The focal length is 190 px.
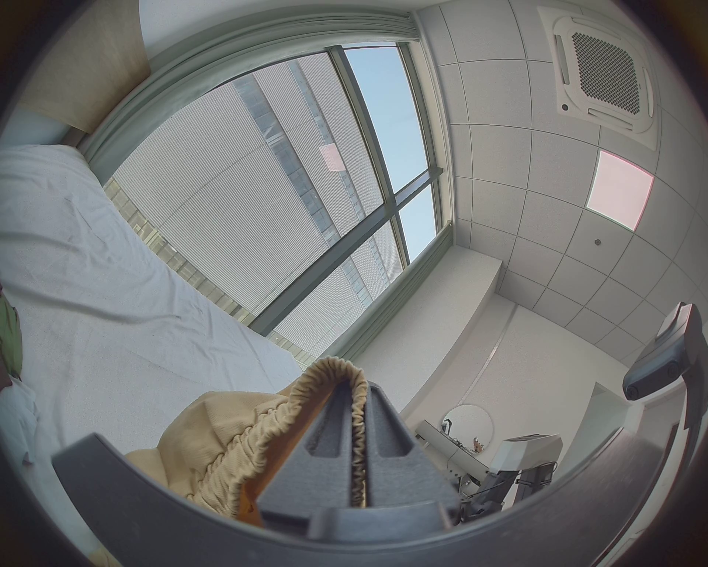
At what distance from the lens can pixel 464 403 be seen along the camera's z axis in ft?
6.320

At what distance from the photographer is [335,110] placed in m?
1.099

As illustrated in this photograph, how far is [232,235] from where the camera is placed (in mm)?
1038

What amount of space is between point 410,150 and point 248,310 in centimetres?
216.0

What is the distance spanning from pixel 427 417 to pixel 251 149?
308.0 centimetres

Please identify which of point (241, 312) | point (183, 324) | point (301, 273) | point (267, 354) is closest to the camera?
point (183, 324)

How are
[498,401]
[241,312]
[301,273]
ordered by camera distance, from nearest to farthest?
[241,312]
[301,273]
[498,401]

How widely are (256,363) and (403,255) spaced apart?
184.9cm

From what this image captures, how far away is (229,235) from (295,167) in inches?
24.30

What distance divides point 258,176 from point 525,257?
9.303 ft

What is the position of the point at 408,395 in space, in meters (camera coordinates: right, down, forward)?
(0.548, 1.094, 1.672)

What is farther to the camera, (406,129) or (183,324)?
(406,129)

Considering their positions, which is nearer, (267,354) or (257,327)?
(267,354)

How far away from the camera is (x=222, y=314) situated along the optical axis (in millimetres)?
946

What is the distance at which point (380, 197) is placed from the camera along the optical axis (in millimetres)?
1730

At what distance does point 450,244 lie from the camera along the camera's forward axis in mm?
2622

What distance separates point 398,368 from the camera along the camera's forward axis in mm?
1865

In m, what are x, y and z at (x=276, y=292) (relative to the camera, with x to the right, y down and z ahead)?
(-0.595, 0.066, 1.417)

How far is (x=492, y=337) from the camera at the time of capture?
2257 mm

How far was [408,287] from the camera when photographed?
7.279 feet

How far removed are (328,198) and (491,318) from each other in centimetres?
272.0

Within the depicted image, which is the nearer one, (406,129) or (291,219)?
(291,219)

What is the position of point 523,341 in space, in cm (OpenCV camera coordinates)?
(238.9, 80.9, 205.9)
